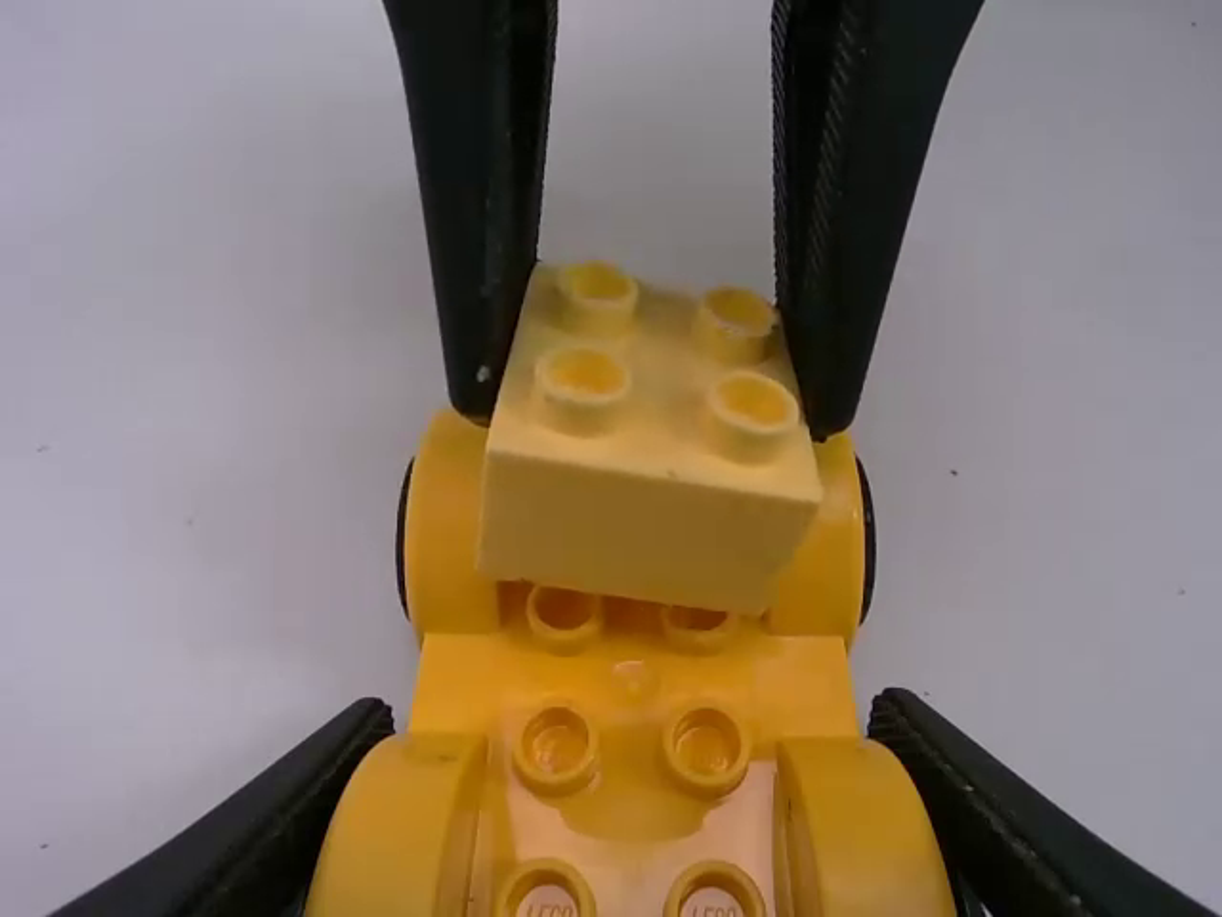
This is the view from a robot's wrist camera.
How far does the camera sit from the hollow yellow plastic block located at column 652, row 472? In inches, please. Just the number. 2.7
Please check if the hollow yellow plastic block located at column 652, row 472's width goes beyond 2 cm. Yes.
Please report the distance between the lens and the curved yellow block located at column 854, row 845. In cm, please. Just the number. 6.7
